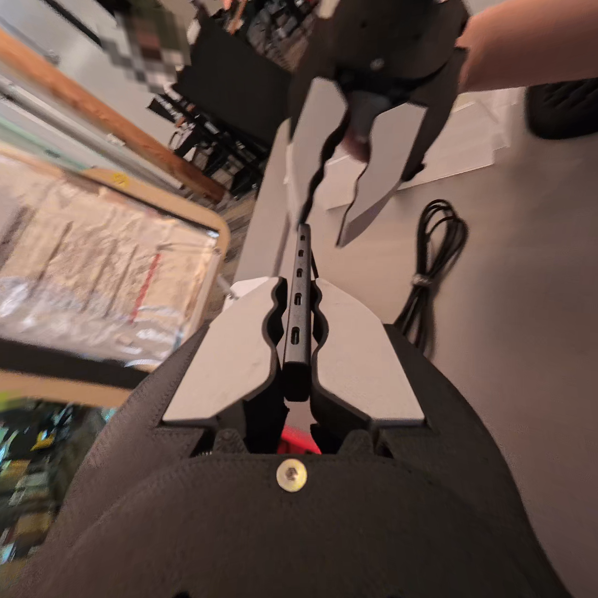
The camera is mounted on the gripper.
Operator: How far away from the viewer does the surface at 296,172 sit, in millimeters?
Robot: 166 mm
Operator: Could you estimate how far the grey table @ 488,340 is from the camera, in millimeters?
Robot: 252 mm
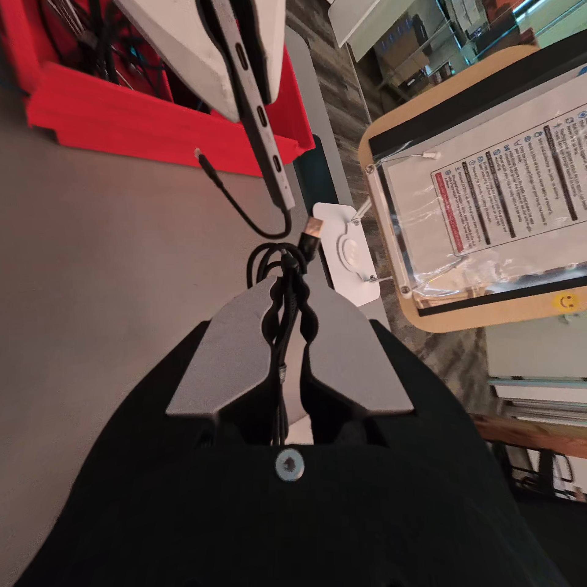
Operator: How far away from the viewer does the surface at 369,131 sit, in millimeters?
Robot: 387 mm
Operator: Could you estimate how far the surface at 145,259 is from the camera, in millimeters?
Robot: 275 mm
